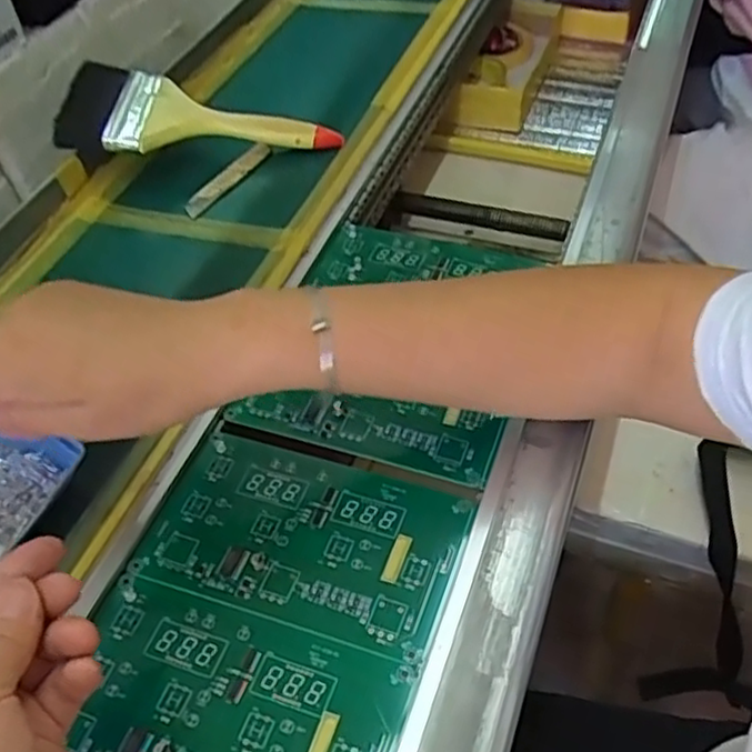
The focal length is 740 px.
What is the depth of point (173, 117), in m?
0.626
